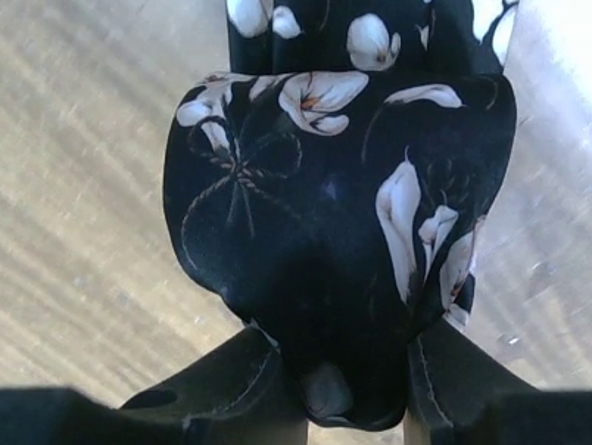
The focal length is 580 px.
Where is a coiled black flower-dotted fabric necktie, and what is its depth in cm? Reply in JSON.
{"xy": [336, 165], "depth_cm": 8.9}
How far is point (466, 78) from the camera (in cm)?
10.0
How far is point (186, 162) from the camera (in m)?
0.093
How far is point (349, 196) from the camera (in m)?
0.089
